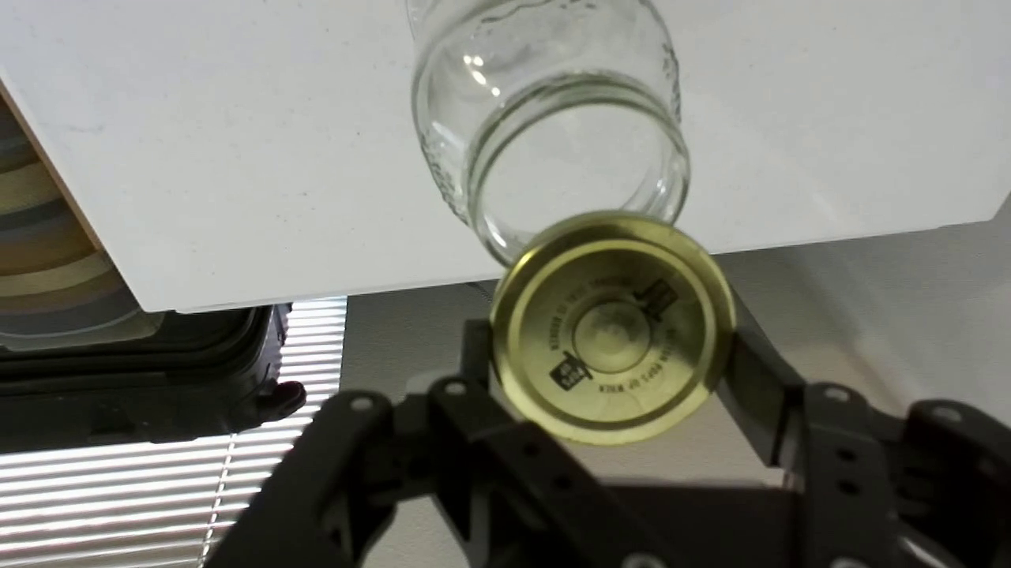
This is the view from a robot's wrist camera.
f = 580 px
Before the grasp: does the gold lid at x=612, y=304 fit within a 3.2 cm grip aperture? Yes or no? No
